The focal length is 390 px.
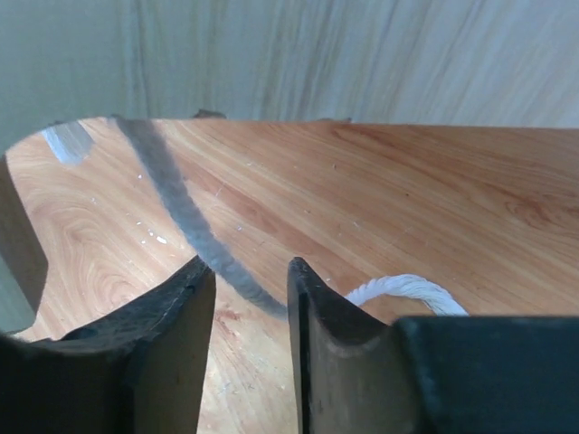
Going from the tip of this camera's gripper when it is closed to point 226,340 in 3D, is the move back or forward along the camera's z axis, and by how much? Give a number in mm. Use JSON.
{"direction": "forward", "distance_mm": 62}

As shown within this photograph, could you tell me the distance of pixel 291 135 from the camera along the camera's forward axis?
30.1cm

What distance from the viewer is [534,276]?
207mm

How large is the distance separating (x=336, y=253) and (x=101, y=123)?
261 millimetres

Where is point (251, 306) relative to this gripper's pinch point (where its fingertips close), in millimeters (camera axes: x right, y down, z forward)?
(-7, 34, 72)

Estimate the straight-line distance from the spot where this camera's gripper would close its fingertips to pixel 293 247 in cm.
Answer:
9.2

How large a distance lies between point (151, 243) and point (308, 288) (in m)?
0.184

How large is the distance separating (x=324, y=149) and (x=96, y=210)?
0.583 ft

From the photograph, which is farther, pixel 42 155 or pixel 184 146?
pixel 42 155

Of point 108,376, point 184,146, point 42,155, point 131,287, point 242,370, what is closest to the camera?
point 108,376

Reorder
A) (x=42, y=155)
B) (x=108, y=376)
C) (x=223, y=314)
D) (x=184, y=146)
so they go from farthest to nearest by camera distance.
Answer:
(x=42, y=155), (x=184, y=146), (x=223, y=314), (x=108, y=376)

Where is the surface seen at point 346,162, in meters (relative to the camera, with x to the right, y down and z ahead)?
(0.040, -0.038, 0.274)

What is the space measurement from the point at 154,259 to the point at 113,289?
0.031 metres

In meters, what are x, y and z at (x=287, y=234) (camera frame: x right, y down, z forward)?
(-0.002, 0.011, 0.246)

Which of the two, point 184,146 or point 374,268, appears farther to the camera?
point 184,146

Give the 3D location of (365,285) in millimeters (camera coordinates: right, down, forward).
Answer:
(41, 38, 217)

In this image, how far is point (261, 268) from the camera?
0.234m

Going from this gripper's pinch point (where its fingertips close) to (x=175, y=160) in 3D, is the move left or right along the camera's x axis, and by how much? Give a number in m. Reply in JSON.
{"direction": "left", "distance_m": 0.076}

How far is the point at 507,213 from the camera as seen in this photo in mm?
230

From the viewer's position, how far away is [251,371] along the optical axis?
0.653 ft

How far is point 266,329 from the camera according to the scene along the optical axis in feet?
0.692

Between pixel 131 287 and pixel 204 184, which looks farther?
pixel 204 184

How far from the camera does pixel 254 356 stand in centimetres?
20.3

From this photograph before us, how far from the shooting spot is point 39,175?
32.3 cm

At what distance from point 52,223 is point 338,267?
0.220m

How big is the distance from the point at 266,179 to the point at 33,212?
0.190 m

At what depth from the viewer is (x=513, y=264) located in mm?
212
